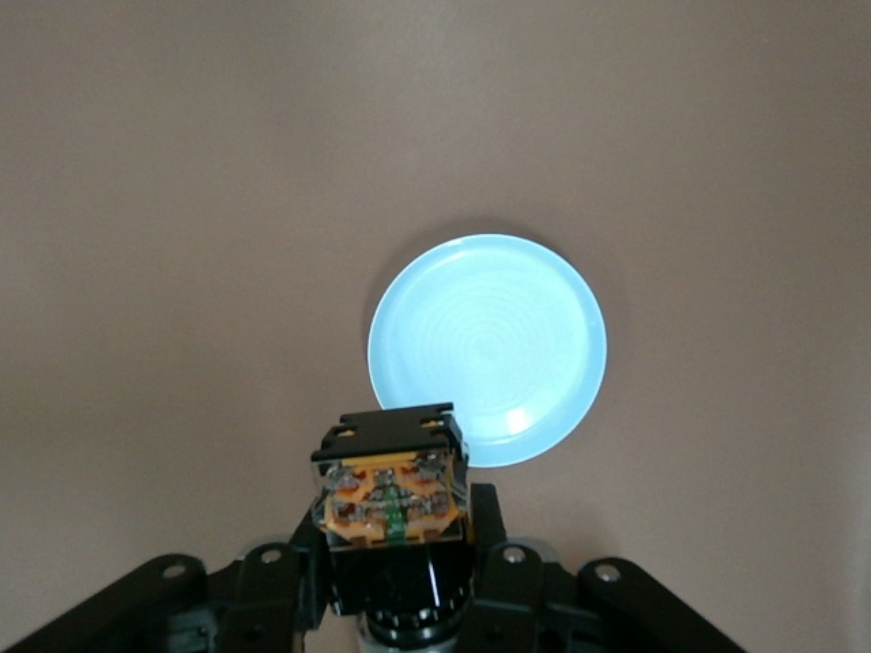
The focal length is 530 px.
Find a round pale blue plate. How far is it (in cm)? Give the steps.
Location: (487, 325)
Edges: (394, 281), (589, 408)
Span in pixels = √((589 - 394)² + (408 - 281)²) = 233 px
True span ≈ 18.5 cm
Depth = focal length × true span / span in pixels = 530 × 18.5 / 233 = 42.1 cm
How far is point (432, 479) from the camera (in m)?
0.125
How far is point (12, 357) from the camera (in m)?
0.414
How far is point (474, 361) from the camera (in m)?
0.427
